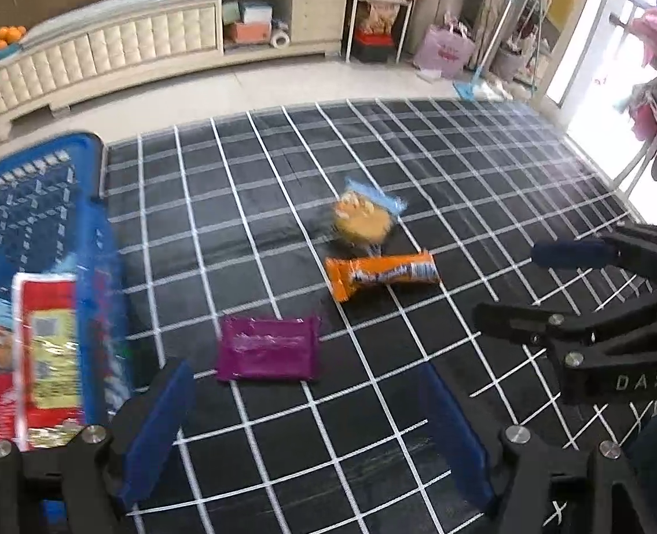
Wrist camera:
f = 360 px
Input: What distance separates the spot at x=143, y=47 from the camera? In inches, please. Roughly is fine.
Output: 44 inches
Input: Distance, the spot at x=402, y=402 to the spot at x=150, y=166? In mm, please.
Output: 370 millimeters
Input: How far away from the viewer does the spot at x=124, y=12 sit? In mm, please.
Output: 954 millimeters
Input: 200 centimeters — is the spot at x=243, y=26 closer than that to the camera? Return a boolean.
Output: true
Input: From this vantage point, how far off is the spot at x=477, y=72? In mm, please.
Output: 1497 millimeters
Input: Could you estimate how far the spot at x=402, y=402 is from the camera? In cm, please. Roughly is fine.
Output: 26 centimeters
